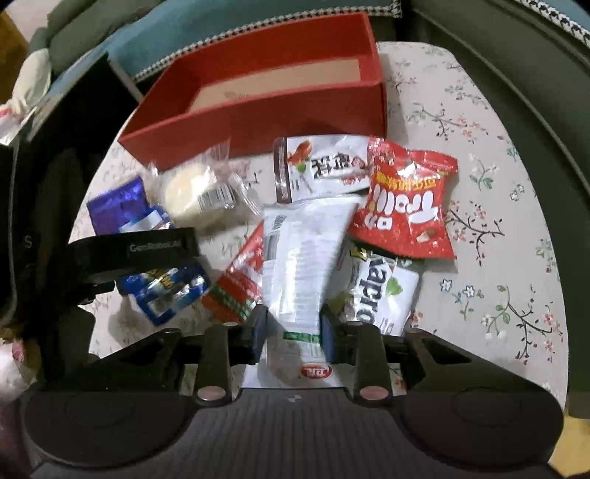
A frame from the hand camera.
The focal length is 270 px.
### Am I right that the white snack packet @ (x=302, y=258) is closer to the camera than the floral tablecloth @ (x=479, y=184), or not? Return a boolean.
True

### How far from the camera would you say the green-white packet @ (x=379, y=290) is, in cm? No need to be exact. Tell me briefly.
The green-white packet @ (x=379, y=290) is at a depth of 16cm.

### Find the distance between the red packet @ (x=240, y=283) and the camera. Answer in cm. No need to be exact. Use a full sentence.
Along the camera's viewing axis, the red packet @ (x=240, y=283) is 21cm out.

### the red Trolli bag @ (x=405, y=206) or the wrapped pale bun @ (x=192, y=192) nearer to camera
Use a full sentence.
Between the wrapped pale bun @ (x=192, y=192) and the red Trolli bag @ (x=405, y=206), the nearer to the camera turns out to be the red Trolli bag.

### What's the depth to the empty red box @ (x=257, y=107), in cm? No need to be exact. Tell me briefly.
The depth at the empty red box @ (x=257, y=107) is 21cm.

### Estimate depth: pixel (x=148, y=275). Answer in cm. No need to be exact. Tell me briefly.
The z-distance from the camera to pixel (x=148, y=275) is 21cm.

